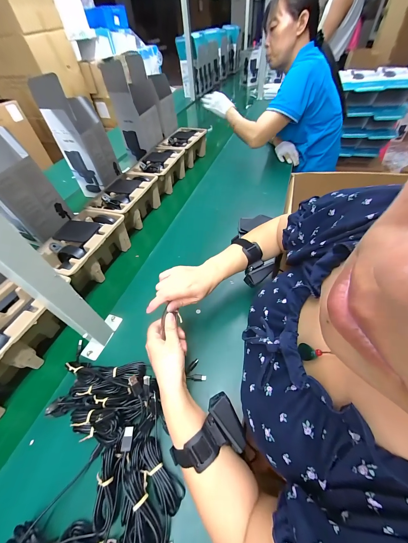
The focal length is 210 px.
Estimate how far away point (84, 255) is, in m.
0.528
